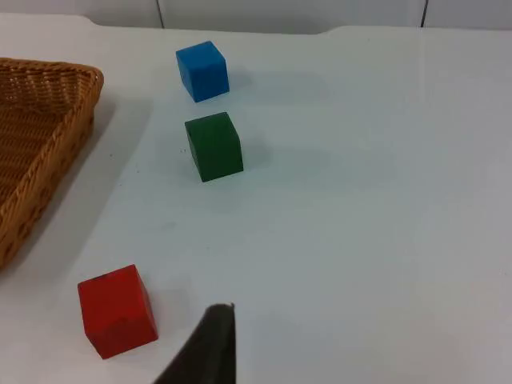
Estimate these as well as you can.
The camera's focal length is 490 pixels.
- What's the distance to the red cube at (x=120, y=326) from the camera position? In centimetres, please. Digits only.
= 38.6
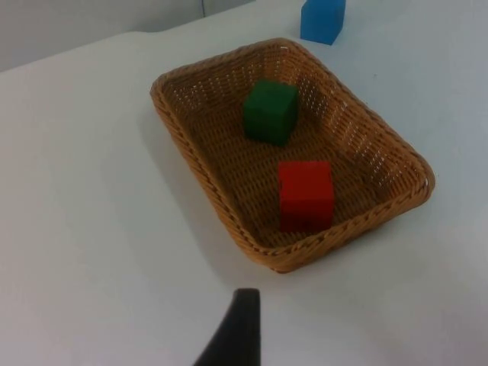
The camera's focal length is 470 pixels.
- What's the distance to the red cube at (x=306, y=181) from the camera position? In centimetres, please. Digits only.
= 43.4
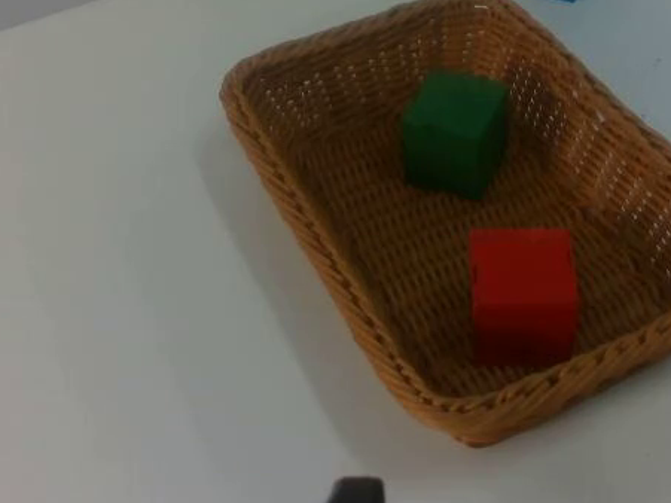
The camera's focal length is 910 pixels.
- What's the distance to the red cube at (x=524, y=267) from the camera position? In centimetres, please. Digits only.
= 43.5
